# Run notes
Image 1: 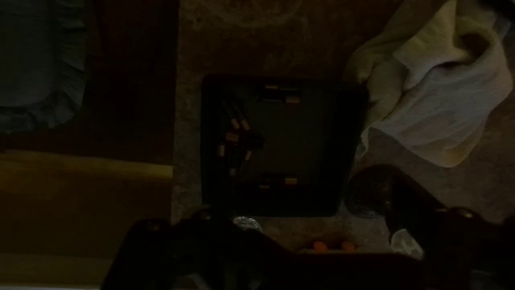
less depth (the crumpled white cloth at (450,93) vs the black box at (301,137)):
the crumpled white cloth
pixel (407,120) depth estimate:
33.8 centimeters
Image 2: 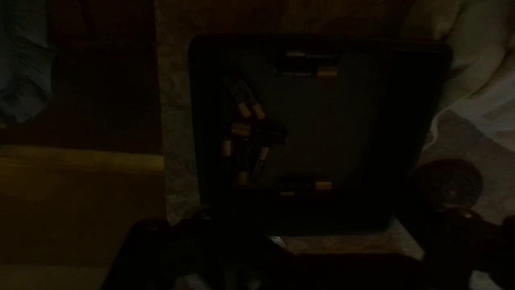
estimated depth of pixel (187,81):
24.3 centimeters
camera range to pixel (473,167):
29.9 centimeters
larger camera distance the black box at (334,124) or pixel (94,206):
pixel (94,206)
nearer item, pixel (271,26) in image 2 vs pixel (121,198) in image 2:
pixel (271,26) in image 2
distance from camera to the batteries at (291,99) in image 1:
33.6 centimeters
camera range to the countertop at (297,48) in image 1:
32.6 centimeters
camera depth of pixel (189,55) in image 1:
32.3 centimeters
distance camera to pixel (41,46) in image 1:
42.7 centimeters
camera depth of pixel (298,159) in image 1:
38.5 centimeters
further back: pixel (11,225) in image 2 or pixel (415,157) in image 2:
pixel (11,225) in image 2
